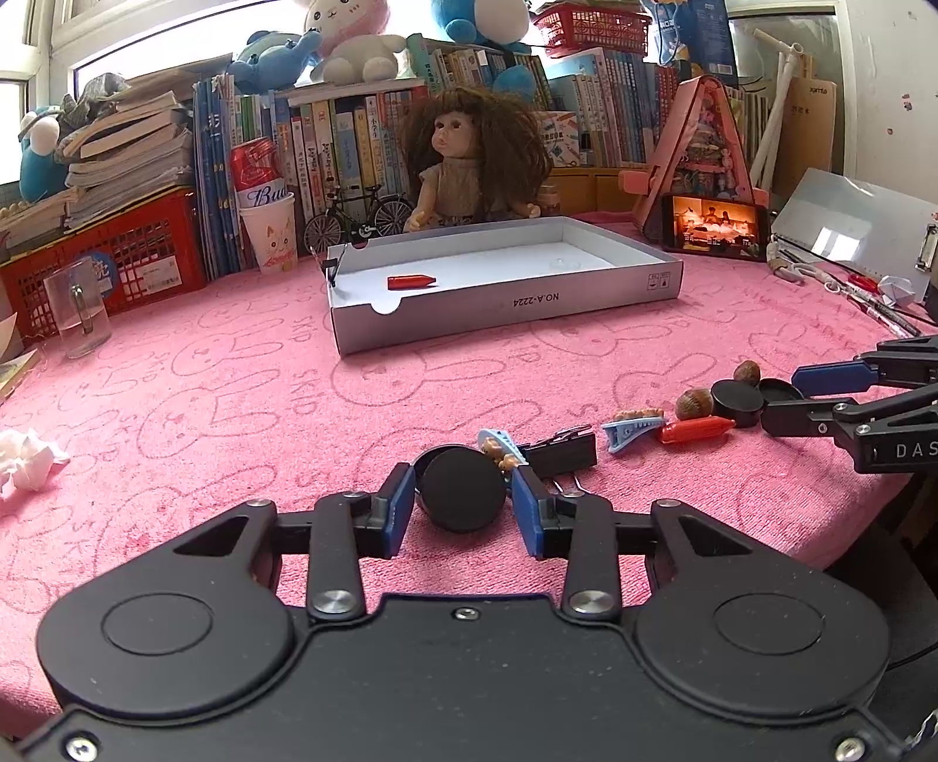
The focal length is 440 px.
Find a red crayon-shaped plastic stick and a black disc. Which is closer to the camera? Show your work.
Red crayon-shaped plastic stick: at (711, 427), depth: about 19.5 cm
Black disc: at (461, 485), depth: about 16.5 cm
Depths: 16.5 < 19.5
Answer: black disc
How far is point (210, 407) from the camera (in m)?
0.25
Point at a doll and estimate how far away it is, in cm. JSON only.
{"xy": [476, 160], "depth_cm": 53.4}
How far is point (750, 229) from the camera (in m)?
0.48
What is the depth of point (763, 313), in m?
0.33
